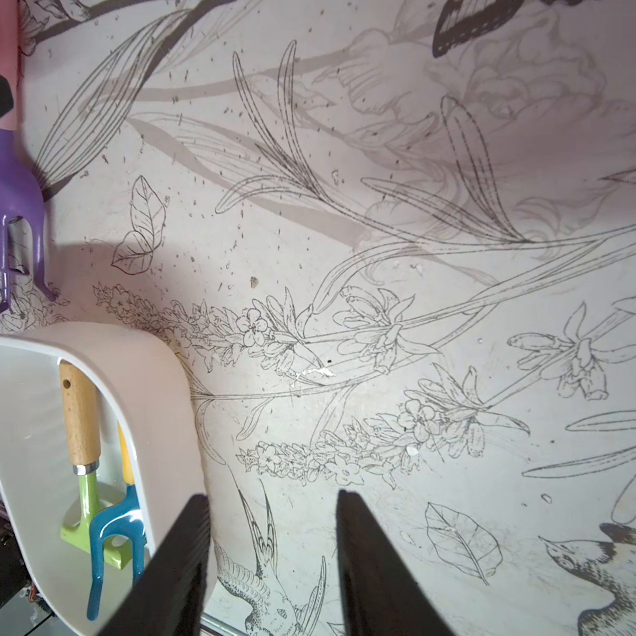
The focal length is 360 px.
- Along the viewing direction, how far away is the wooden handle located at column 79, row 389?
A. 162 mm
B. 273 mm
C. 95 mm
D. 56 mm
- B.
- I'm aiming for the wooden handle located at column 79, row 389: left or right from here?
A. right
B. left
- B.
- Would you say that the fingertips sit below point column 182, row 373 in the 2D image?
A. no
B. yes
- B.
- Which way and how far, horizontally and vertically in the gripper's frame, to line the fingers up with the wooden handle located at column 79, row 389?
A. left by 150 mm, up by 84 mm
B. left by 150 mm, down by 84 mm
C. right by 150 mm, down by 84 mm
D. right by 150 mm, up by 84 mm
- B.
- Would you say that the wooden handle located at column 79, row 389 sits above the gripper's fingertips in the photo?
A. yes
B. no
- A.
